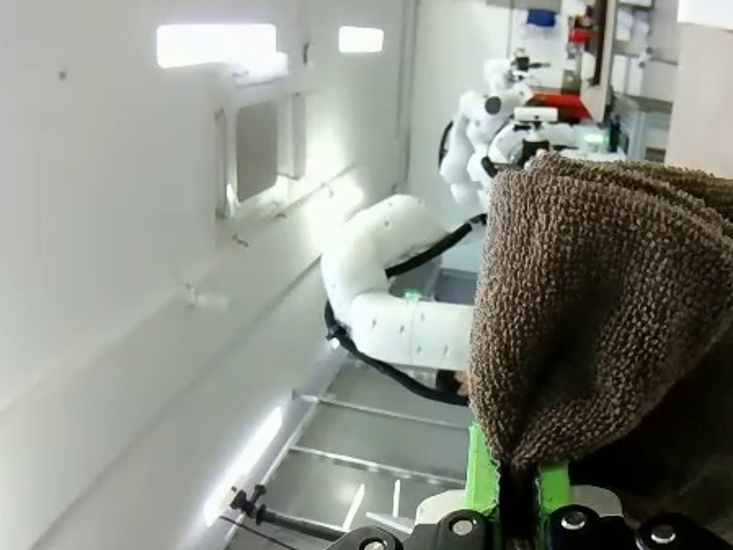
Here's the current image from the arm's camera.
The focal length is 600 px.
The camera's distance to pixel 333,175 comes out to 4.08 m.
The camera is separated from pixel 268,119 by 3.14 m.
The photo places pixel 358,185 at a depth of 4.56 m.
Pixel 358,181 and pixel 340,56 are 1.05 m apart.
distance from pixel 333,30 to pixel 268,119 is roughly 0.97 m
From the viewpoint of this photo, pixel 340,56 is 3.85 m away.
